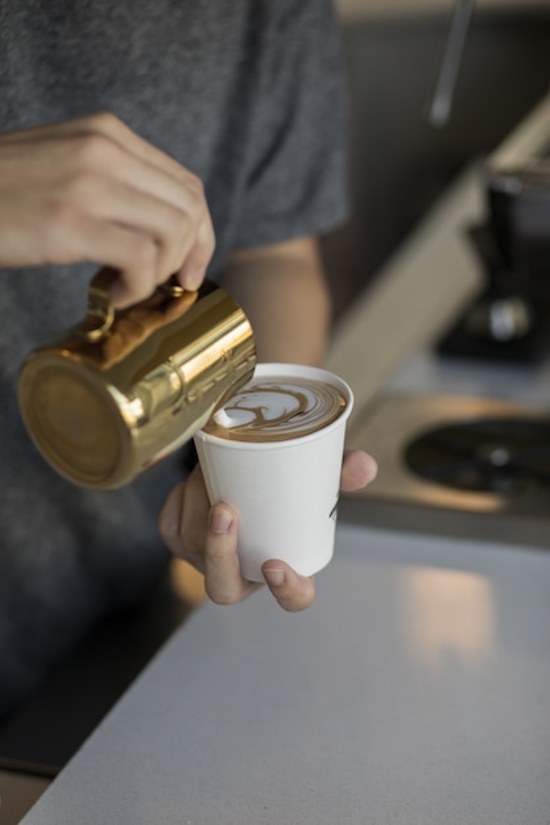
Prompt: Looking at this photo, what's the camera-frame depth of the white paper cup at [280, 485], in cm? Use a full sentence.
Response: The white paper cup at [280, 485] appears at a camera distance of 84.1 centimeters.

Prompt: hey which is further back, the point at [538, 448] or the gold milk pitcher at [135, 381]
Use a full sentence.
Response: Of the point at [538, 448] and the gold milk pitcher at [135, 381], the one farther from the camera is the point at [538, 448].

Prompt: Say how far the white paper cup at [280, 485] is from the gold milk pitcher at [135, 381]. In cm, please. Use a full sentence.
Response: The white paper cup at [280, 485] and the gold milk pitcher at [135, 381] are 11.9 centimeters apart.

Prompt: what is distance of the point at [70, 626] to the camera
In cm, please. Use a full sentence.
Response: Seen from the camera, the point at [70, 626] lies at a depth of 120.4 centimeters.

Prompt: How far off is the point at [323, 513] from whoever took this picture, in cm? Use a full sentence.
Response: The point at [323, 513] has a depth from the camera of 87.5 centimeters.

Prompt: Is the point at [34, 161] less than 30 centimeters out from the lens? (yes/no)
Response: no

